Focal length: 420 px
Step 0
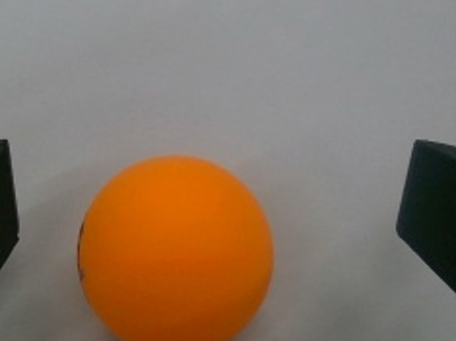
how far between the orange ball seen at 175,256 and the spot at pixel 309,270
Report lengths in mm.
51 mm
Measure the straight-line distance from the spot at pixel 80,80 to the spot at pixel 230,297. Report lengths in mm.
86 mm
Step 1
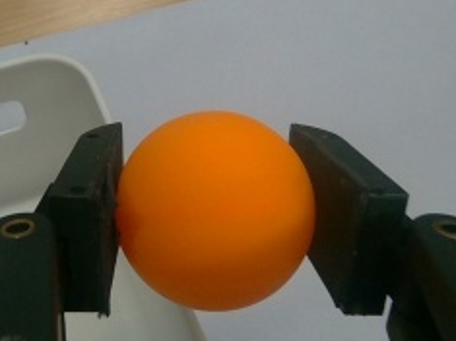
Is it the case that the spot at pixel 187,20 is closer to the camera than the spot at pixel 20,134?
no
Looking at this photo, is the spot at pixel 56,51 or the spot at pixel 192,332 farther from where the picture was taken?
the spot at pixel 56,51
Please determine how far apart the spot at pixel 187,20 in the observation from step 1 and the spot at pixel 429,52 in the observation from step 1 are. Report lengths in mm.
193 mm
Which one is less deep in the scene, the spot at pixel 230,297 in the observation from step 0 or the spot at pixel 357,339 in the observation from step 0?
the spot at pixel 230,297 in the observation from step 0
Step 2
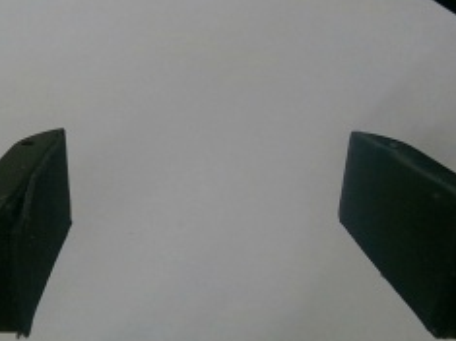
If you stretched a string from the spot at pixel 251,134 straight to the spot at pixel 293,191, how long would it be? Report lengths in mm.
48 mm
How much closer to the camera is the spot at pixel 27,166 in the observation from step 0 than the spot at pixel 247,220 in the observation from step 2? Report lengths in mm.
152 mm
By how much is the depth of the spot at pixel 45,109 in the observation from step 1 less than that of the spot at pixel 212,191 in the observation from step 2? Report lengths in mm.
82 mm
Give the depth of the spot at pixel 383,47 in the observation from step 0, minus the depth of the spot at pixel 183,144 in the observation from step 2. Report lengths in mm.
-110 mm
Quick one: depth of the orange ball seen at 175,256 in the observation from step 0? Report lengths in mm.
76 mm
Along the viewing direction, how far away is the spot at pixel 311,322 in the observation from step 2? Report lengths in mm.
244 mm
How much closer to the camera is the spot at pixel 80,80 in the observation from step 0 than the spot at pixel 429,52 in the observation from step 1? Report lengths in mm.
225 mm
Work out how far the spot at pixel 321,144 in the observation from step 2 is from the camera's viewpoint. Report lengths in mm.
317 mm
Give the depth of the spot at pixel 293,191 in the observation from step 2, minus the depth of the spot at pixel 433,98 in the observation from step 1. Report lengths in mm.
-47 mm
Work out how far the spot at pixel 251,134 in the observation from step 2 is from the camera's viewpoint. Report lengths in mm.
300 mm
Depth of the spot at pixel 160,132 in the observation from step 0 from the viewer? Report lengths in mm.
127 mm
